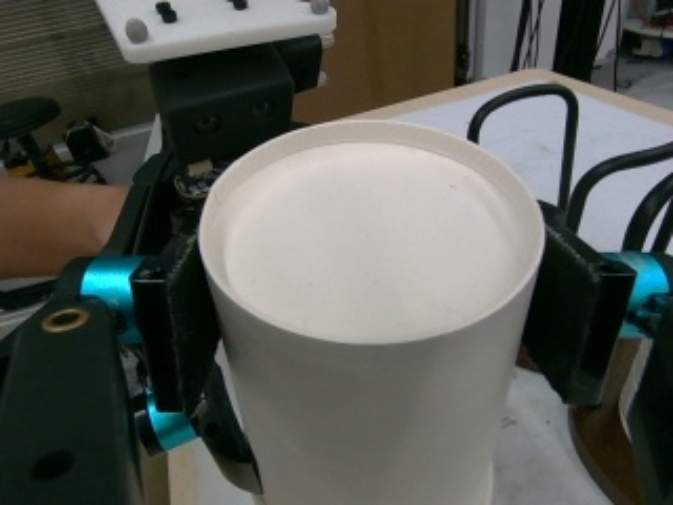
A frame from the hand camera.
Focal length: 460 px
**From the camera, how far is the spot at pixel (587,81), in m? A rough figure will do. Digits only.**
1.38

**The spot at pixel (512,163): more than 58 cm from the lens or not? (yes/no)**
No

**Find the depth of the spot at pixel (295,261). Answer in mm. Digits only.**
76

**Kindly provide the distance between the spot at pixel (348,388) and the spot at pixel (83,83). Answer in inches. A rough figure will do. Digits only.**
96

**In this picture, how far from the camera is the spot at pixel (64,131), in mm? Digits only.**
2125

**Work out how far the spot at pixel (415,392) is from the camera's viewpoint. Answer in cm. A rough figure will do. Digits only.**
7

